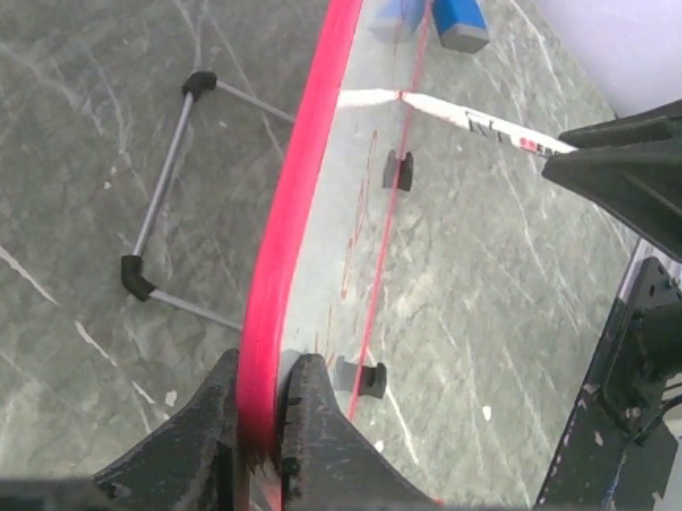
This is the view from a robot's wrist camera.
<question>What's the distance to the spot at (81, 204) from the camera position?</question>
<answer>About 35.1 cm.</answer>
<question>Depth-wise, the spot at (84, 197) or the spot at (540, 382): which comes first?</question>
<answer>The spot at (84, 197), by the look of it.</answer>
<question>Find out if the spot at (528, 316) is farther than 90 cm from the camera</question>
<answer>no</answer>
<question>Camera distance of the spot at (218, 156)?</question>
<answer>41.4 cm, roughly.</answer>
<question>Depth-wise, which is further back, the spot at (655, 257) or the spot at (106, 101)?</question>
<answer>The spot at (655, 257) lies farther out.</answer>
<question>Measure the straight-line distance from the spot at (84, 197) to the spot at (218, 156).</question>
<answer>I'd say 9.1 cm.</answer>
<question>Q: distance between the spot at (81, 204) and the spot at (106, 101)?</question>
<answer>Around 6.6 cm, point to point.</answer>
